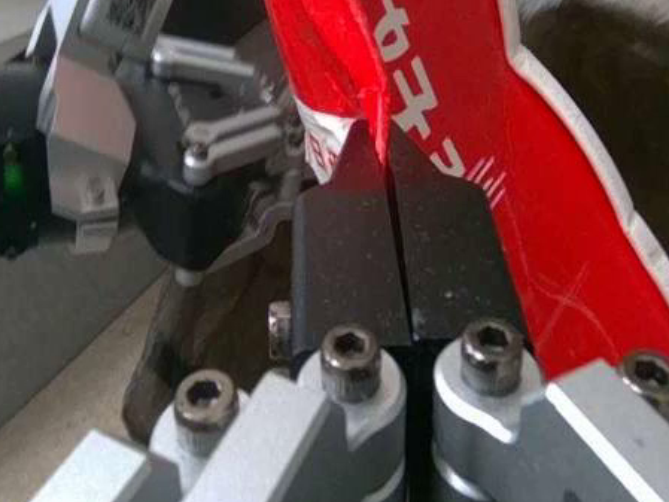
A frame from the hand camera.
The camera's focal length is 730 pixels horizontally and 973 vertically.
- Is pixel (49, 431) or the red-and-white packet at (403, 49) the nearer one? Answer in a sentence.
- The red-and-white packet at (403, 49) is in front.
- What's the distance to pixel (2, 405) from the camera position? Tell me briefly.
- About 33.2 inches from the camera.
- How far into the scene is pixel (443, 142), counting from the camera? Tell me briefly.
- 6.3 inches.
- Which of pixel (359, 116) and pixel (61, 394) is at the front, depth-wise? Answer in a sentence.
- Pixel (359, 116) is closer.
